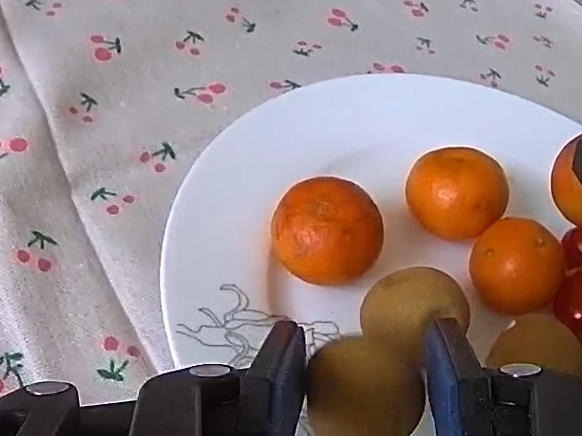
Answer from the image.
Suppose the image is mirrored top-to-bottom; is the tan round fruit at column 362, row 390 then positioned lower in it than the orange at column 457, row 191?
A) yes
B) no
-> B
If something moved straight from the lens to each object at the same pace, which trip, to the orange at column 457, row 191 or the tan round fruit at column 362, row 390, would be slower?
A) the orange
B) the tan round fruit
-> A
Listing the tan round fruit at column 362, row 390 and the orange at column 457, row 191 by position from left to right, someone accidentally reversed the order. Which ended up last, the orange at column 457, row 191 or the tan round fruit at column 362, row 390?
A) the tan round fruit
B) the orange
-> A
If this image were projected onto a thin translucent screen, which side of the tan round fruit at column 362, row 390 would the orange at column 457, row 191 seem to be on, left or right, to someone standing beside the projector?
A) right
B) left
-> A
